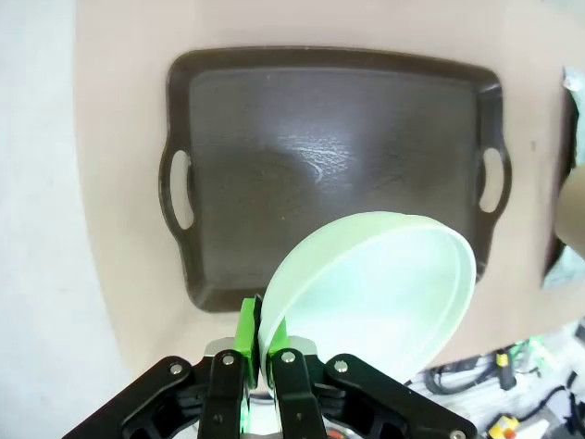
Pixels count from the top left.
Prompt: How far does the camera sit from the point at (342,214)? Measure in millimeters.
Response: 387 millimeters

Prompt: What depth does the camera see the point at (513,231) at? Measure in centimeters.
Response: 43.2 centimeters

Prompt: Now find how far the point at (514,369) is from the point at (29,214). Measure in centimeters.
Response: 104.7 centimeters

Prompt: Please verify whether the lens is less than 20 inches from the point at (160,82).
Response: yes

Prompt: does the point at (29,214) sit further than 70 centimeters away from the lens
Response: no

